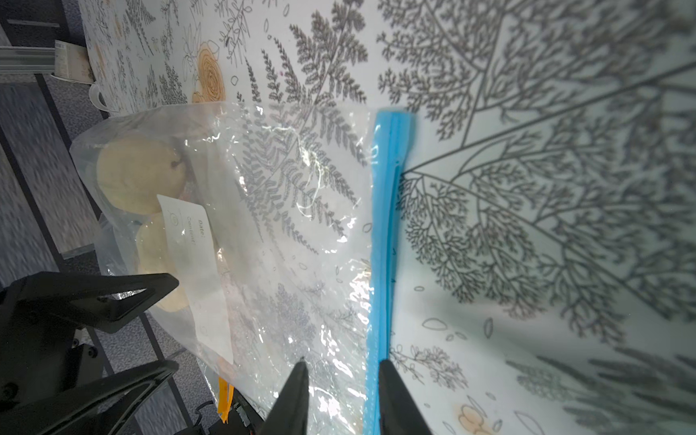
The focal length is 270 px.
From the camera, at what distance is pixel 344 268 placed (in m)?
0.14

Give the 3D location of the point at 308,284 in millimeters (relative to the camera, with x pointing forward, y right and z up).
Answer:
(171, -25, -40)

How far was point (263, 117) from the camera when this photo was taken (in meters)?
0.15

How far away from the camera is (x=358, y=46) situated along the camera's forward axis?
0.309ft

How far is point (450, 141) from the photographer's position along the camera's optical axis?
8.2 centimetres

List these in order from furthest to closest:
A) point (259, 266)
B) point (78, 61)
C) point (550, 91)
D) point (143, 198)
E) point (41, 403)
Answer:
point (78, 61)
point (143, 198)
point (259, 266)
point (41, 403)
point (550, 91)

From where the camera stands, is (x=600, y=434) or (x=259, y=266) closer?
(x=600, y=434)

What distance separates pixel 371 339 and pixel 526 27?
12.4cm

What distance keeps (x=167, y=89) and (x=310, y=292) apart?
0.23 meters

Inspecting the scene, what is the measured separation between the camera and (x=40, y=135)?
0.57 m

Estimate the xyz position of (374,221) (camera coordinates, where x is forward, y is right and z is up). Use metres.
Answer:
(0.109, 0.011, -0.002)

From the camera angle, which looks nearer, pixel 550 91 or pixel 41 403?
pixel 550 91

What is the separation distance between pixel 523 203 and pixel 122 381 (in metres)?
0.21

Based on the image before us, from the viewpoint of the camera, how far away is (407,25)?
3.16 inches

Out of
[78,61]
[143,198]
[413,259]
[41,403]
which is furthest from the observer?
[78,61]

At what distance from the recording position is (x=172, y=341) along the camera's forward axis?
26.91 inches

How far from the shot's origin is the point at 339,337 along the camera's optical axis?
16.3cm

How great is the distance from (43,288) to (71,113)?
0.69 m

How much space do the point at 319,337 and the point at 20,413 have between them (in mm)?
153

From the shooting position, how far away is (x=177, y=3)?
185 millimetres

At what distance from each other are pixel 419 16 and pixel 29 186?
0.84 meters

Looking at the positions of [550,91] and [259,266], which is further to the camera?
[259,266]

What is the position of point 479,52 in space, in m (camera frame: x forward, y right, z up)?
(0.070, 0.033, 0.039)
